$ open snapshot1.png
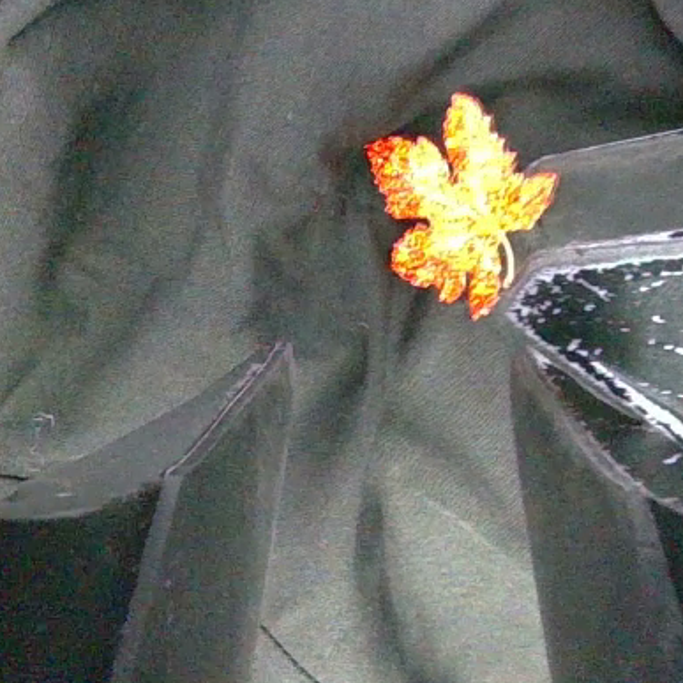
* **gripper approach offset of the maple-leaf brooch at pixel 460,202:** 1 inch
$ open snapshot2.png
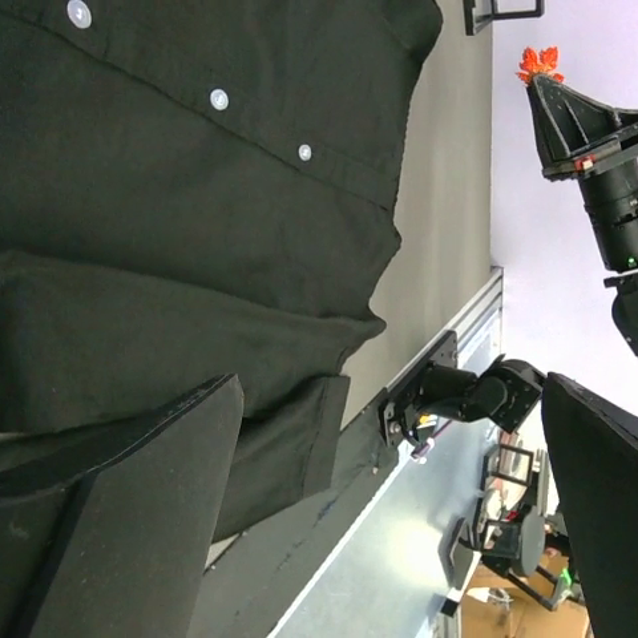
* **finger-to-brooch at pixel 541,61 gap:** 17 inches
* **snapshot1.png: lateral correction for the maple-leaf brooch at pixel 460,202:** Right
